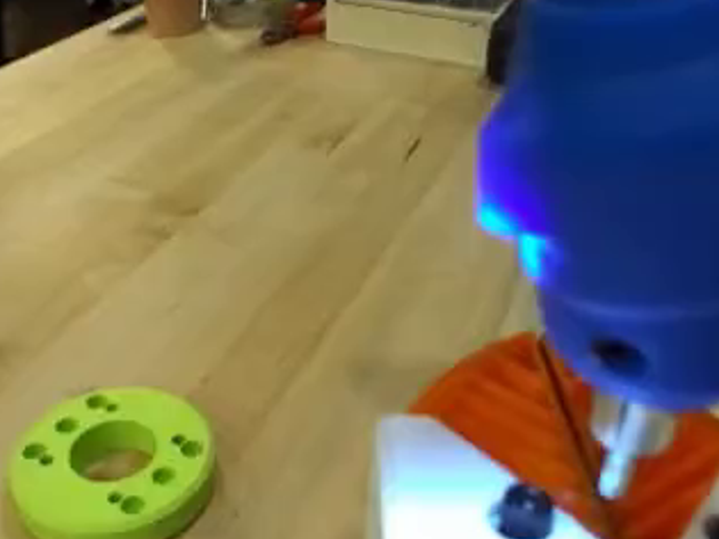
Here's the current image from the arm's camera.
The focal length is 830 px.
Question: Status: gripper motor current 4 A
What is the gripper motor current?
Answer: 4 A

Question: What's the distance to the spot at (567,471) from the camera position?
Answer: 109 mm

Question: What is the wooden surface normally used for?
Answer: It is normally used as a work surface for placing and working on things.

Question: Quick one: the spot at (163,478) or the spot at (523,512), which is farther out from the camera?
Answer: the spot at (163,478)

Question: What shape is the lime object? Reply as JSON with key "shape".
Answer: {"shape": "ring"}

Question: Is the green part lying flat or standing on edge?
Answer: lying flat

